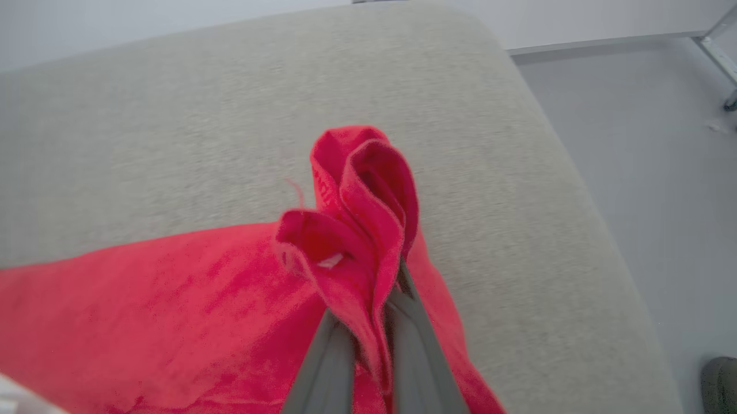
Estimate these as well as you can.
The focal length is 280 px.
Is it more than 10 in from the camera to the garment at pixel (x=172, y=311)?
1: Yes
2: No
2

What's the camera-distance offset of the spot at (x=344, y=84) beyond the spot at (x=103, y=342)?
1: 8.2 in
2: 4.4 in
2

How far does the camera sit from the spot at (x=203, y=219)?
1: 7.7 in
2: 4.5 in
1

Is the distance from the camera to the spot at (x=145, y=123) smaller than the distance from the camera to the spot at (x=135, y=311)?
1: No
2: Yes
1

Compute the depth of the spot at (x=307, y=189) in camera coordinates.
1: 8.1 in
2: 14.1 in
1

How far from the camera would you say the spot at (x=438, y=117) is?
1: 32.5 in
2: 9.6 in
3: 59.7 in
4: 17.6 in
2

